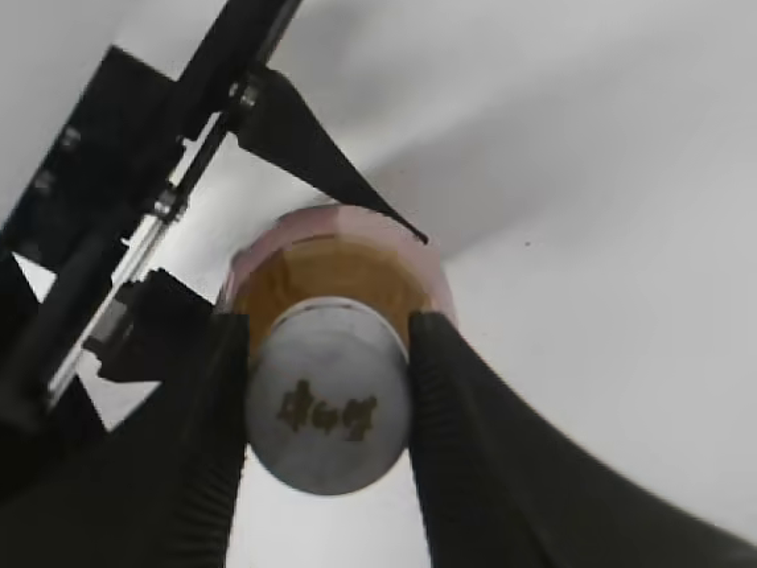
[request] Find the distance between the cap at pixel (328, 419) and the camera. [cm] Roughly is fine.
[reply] Around 11 cm.
